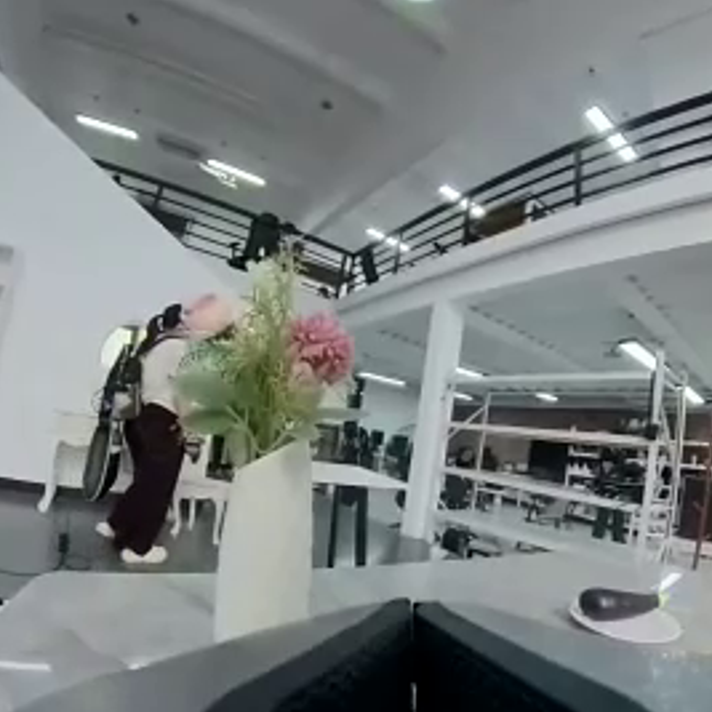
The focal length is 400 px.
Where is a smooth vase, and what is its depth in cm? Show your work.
Location: (265, 545)
Opposite edges: (221, 540), (309, 545)
Size in the image = sqrt((309 - 221)^2 + (545 - 540)^2) = 88 px
Physical size ≈ 6.4 cm
Depth = focal length * physical size / size in the image = 400 * 6.4 / 88 = 29.1 cm
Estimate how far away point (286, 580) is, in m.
0.276
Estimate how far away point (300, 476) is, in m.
0.289
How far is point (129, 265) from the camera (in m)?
2.861
